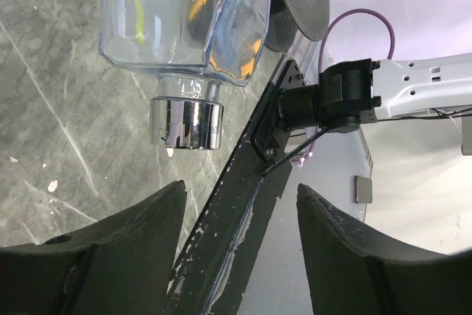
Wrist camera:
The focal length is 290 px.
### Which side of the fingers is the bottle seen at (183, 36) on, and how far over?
2.2 centimeters left

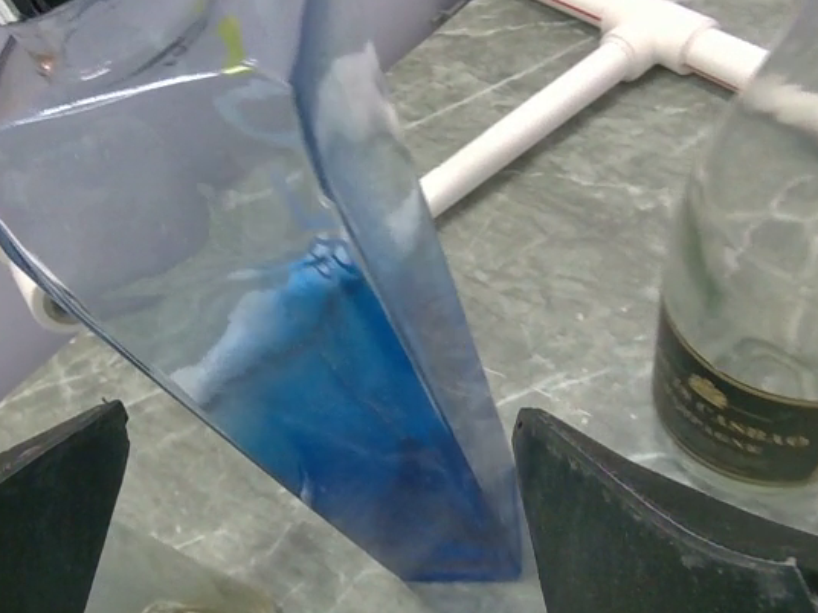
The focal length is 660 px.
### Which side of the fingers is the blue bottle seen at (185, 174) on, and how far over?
1.8 centimeters left

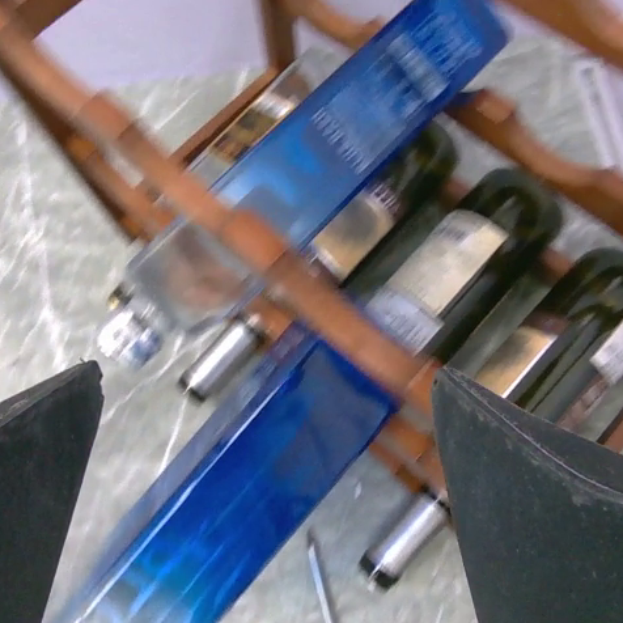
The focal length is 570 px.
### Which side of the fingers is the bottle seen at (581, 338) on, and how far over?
20.7 centimeters right

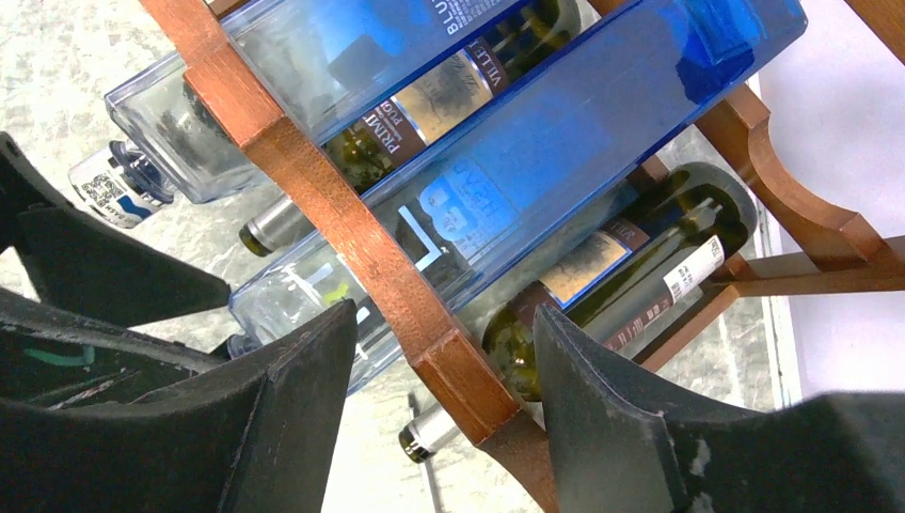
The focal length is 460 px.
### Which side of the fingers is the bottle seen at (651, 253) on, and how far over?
13.1 centimeters right

